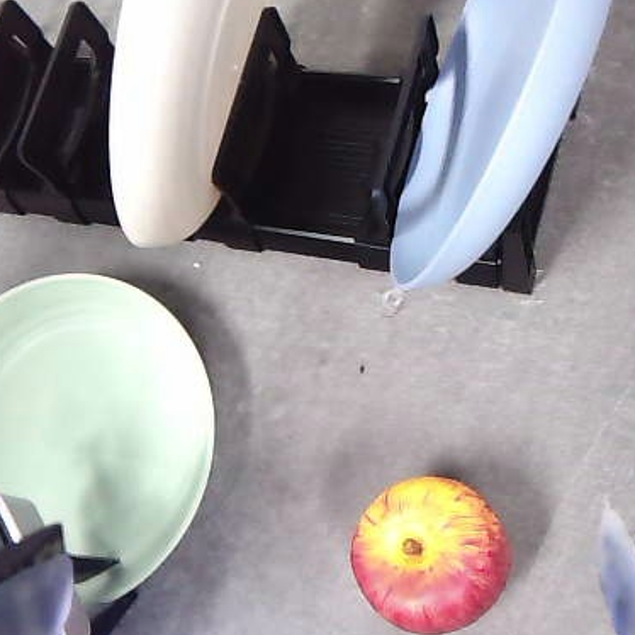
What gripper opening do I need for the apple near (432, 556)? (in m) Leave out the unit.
0.07
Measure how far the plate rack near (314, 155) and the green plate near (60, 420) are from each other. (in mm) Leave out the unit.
227
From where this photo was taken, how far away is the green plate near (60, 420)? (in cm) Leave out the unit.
48
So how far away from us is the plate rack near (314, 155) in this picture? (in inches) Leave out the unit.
18
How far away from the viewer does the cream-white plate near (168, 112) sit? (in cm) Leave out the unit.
32
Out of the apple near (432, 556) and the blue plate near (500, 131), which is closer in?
blue plate
